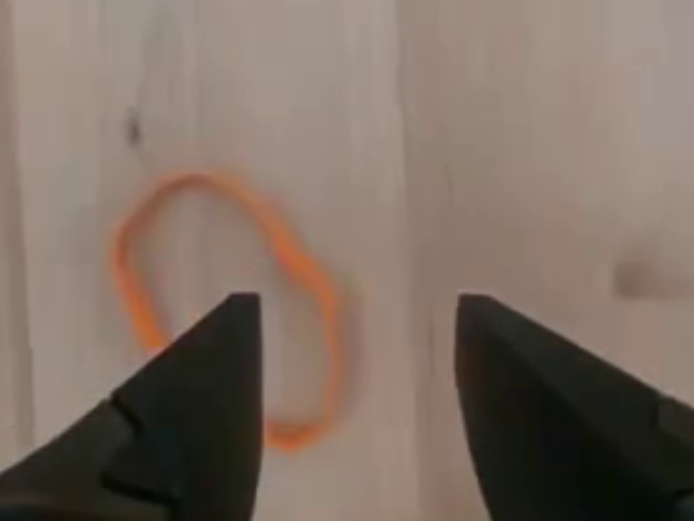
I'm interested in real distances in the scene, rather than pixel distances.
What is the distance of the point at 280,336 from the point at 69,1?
3.81 inches

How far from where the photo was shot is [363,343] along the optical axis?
19.8 cm

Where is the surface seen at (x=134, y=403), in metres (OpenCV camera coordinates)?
(-0.019, 0.013, 0.073)

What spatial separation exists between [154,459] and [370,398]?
13.8 cm

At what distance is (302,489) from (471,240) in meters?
0.072

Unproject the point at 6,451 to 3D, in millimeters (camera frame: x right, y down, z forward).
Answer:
(-86, 48, 204)

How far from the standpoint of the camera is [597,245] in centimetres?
19.4

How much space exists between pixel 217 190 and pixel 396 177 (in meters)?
0.043

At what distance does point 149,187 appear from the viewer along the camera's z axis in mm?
196

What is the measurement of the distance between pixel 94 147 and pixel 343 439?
0.093m

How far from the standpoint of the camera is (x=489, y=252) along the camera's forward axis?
195 millimetres

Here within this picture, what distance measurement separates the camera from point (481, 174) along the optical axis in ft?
0.633

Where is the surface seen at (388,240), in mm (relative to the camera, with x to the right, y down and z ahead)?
(10, -5, 195)

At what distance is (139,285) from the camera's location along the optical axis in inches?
7.82

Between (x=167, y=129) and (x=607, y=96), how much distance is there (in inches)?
4.09

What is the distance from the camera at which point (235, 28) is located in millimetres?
191

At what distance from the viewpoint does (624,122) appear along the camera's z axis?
0.191 metres

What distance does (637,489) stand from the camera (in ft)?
0.216
